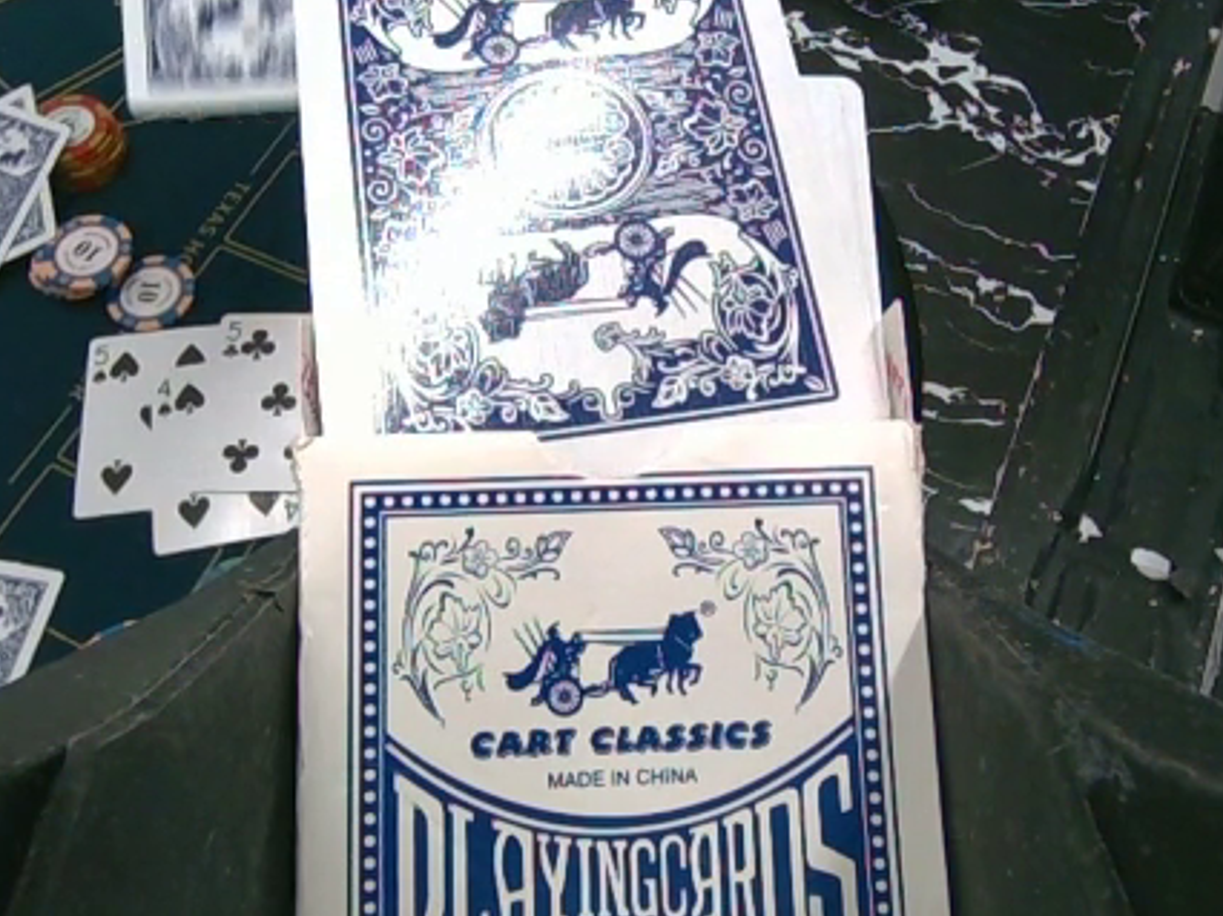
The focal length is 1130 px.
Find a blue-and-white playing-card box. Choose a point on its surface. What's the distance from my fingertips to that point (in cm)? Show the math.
Where the fingertips would meet: pixel (616, 545), depth: about 14.9 cm
Blue-and-white playing-card box: pixel (624, 773), depth: about 11.1 cm
Forward = object depth - fingertip depth = 11.1 - 14.9 = -3.8 cm
Right of the fingertips: about 0.1 cm
Down from the fingertips: about 1.8 cm
Distance = sqrt(forward^2 + right^2 + down^2) = sqrt((-3.8)^2 + 0.1^2 + 1.8^2) = 4.2 cm
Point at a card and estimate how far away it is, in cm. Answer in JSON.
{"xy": [208, 4], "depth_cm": 29.1}
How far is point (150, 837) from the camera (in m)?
0.080
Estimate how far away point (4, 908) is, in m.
0.061
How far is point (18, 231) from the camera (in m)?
0.517
